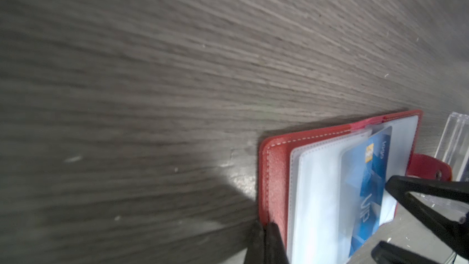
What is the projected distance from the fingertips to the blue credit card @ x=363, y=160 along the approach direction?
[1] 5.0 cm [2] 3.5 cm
2
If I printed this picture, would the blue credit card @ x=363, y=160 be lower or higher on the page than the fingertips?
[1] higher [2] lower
1
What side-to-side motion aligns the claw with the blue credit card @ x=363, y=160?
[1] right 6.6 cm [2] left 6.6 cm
1
